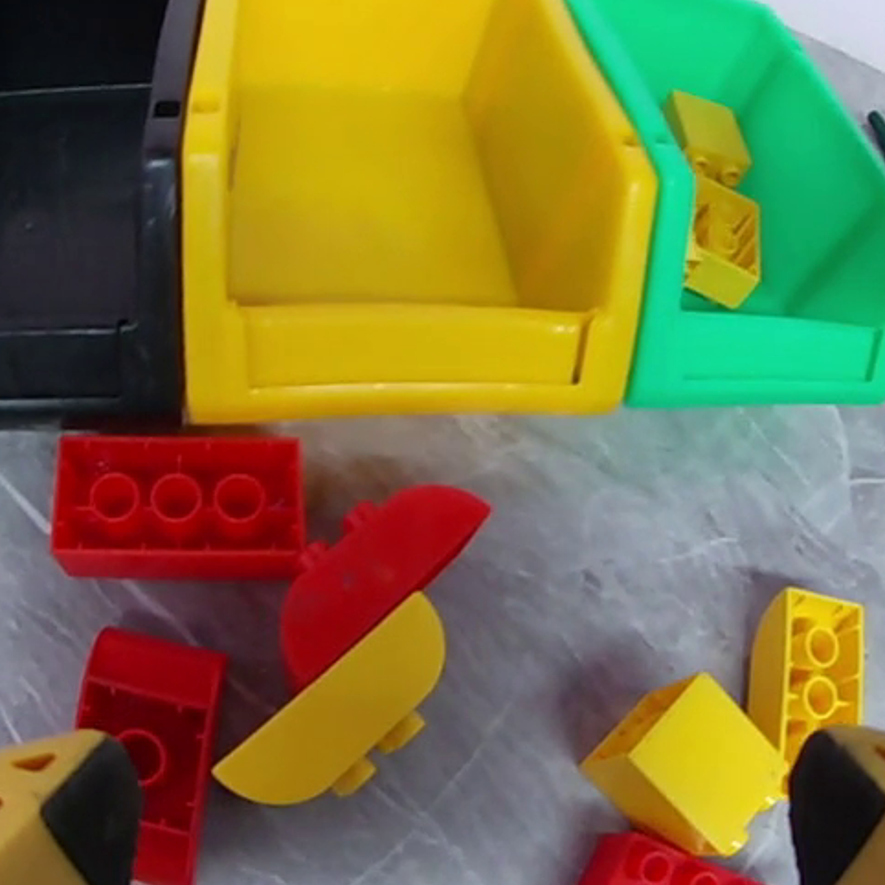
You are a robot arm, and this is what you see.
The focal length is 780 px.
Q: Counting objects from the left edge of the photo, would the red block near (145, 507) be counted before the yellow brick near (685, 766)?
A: yes
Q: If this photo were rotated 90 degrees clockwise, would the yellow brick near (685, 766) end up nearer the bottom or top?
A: bottom
